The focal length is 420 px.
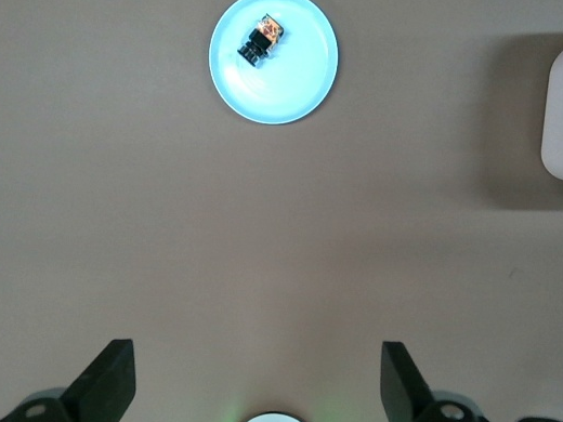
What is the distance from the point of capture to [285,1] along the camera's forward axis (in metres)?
0.589

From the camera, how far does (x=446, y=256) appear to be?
0.666 metres

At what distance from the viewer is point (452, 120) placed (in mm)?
623

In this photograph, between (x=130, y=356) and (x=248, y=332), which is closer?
(x=130, y=356)

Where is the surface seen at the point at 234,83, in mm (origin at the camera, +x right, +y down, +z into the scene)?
(-70, -189, 621)

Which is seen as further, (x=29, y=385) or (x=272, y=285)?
(x=29, y=385)

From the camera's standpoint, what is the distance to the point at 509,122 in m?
0.619

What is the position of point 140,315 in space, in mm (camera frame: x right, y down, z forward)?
(-239, 177, 712)

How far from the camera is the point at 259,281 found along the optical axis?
2.263 ft

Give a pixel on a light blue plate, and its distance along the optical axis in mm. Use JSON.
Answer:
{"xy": [296, 88], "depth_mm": 619}

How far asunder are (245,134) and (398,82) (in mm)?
242

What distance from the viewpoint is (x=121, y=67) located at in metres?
0.631

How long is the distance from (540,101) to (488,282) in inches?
11.38

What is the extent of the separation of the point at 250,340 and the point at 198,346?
0.297 feet

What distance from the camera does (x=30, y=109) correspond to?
25.57 inches

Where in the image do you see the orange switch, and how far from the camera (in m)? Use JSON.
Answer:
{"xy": [261, 38], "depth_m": 0.585}

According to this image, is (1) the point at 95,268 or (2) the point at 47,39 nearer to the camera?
(2) the point at 47,39

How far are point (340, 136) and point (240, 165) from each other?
0.521 ft

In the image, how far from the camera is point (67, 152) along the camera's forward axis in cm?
66.1
